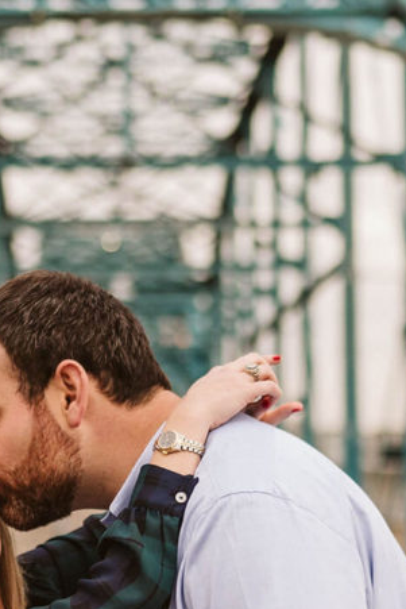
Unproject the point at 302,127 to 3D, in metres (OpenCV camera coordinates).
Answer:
(1.44, -2.57, 22.02)

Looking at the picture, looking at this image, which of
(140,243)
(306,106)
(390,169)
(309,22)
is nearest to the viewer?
(309,22)

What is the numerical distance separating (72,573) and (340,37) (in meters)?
7.02

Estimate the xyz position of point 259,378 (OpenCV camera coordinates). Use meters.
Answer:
(0.08, 0.11, 2.16)

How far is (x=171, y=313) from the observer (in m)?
43.1

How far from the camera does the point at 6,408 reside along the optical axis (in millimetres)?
2031

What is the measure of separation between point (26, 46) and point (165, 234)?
649 inches

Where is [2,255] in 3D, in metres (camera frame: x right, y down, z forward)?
(-4.29, -1.04, 31.90)

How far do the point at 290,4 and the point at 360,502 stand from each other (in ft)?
25.2

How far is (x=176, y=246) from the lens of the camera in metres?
40.2

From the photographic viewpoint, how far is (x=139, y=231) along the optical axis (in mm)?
40291

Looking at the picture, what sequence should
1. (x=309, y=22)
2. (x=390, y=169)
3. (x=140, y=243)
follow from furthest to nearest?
(x=140, y=243)
(x=390, y=169)
(x=309, y=22)

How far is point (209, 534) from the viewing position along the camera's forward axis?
1709mm

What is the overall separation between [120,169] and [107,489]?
19.5 m

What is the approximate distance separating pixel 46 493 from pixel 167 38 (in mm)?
18802

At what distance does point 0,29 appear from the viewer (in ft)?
30.7

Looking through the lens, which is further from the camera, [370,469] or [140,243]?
[140,243]

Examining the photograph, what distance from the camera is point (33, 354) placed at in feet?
6.51

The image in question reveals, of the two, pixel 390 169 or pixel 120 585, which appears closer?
pixel 120 585

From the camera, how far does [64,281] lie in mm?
2056

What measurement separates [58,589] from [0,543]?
12.4 inches

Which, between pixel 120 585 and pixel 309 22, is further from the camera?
pixel 309 22

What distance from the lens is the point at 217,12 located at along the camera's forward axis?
9271 millimetres
